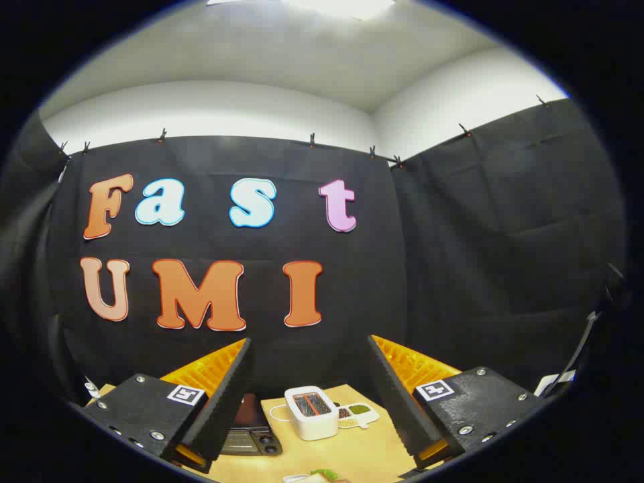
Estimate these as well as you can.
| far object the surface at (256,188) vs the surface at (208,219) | The surface at (256,188). |
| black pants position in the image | Black pants not visible. |
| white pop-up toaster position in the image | (312,410) |
